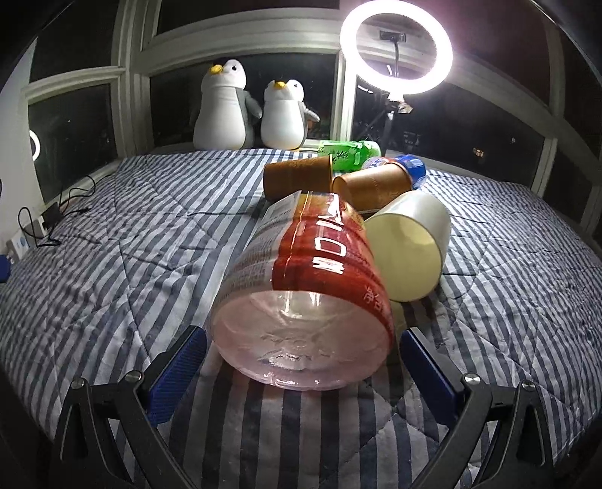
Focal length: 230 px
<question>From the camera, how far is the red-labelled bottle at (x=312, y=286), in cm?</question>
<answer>Roughly 8.2 cm from the viewpoint.</answer>
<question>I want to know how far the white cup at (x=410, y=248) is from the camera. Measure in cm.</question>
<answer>The depth is 15.6 cm.</answer>
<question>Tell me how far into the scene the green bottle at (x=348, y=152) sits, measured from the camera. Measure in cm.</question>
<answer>Close to 41.9 cm.</answer>
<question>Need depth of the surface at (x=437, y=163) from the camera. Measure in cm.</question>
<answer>64.7 cm.</answer>
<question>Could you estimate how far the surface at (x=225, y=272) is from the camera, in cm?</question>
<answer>I'd say 20.1 cm.</answer>
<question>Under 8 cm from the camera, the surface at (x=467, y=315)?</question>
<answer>No.</answer>
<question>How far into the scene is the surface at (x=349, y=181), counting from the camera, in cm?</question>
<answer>About 25.8 cm from the camera.</answer>
